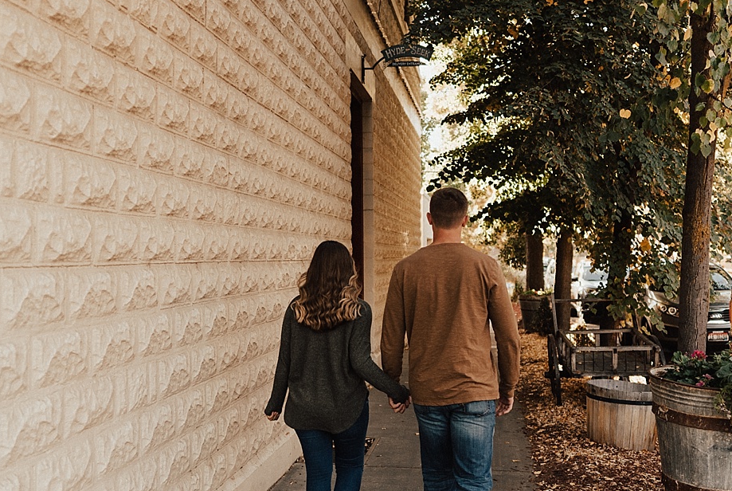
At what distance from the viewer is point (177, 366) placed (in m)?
4.53

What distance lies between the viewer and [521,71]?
9.52 metres

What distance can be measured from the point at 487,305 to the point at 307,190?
157 inches

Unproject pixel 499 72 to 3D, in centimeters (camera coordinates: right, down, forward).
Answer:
(167, -217, 990)

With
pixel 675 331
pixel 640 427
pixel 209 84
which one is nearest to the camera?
pixel 209 84

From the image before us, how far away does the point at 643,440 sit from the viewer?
7426 millimetres

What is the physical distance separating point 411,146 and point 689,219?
43.7ft

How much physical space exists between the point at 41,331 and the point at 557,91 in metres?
7.18

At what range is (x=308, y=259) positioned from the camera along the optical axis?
7.88 m

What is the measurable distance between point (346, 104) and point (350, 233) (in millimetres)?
1689

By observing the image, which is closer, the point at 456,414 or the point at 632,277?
the point at 456,414

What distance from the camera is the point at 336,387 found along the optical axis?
14.7 feet

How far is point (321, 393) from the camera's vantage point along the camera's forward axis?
4.49 m

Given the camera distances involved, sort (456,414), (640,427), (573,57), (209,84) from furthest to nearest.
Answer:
(573,57) → (640,427) → (209,84) → (456,414)

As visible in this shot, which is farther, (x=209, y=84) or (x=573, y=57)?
(x=573, y=57)

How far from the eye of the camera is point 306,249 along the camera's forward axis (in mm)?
7832

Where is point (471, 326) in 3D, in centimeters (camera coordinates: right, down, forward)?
(54, 42, 407)

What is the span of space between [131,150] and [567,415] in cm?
662

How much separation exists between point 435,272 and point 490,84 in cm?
676

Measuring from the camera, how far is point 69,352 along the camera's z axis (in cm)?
336

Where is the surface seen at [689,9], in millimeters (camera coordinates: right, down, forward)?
(2344, -1705, 5675)

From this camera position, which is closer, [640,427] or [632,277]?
[640,427]

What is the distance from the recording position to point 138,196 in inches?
159
